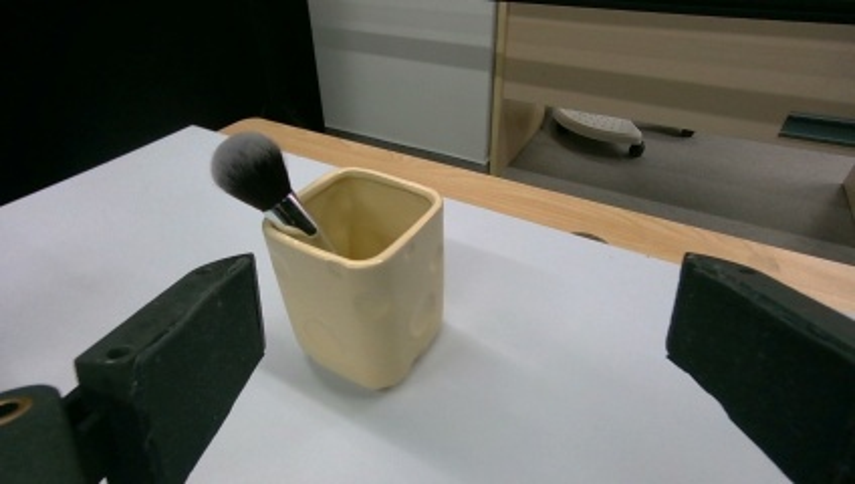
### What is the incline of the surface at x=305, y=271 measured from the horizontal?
90°

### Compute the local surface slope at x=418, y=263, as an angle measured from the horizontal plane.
89°

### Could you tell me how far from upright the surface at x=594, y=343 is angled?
90°

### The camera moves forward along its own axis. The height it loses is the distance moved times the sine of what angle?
37°

